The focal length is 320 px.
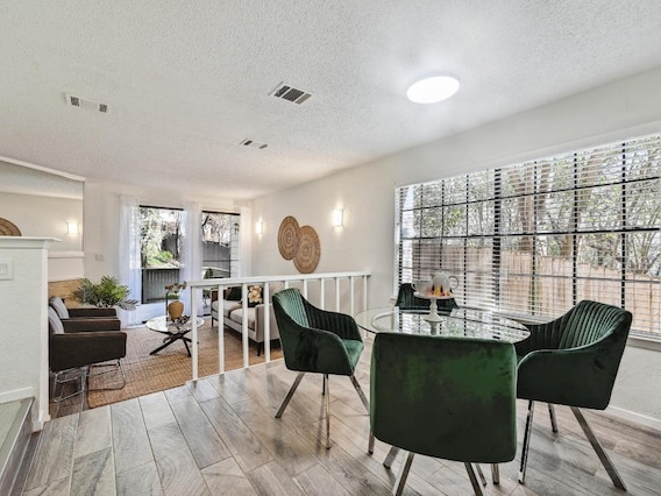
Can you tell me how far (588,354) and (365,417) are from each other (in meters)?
1.32

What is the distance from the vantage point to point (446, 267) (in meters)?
3.29

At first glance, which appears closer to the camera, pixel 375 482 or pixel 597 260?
pixel 375 482

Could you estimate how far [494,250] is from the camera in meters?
2.89

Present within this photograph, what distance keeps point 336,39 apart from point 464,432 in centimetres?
200

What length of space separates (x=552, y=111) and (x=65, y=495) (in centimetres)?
387

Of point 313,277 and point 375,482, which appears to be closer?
point 375,482

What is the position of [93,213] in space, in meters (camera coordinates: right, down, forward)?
(-4.02, -0.58, 5.31)

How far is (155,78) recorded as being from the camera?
7.05ft

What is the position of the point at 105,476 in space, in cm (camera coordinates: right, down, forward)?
(-111, 113, 155)

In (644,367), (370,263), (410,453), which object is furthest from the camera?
(370,263)

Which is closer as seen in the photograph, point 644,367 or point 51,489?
point 51,489

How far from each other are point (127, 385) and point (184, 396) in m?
1.34

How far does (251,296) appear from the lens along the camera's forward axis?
16.5 ft

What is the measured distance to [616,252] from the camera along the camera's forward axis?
222 cm

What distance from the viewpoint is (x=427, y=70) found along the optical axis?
2.05 metres

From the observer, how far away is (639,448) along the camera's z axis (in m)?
1.82

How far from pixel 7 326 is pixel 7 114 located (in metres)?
2.03

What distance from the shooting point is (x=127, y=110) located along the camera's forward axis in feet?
8.61

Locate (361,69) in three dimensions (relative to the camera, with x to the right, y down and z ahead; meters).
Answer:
(0.20, -1.16, 2.05)

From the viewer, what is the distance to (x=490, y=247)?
9.59ft

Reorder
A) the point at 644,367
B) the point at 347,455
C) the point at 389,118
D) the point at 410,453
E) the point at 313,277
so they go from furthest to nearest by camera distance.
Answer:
1. the point at 313,277
2. the point at 389,118
3. the point at 644,367
4. the point at 347,455
5. the point at 410,453

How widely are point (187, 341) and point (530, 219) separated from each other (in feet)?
14.4
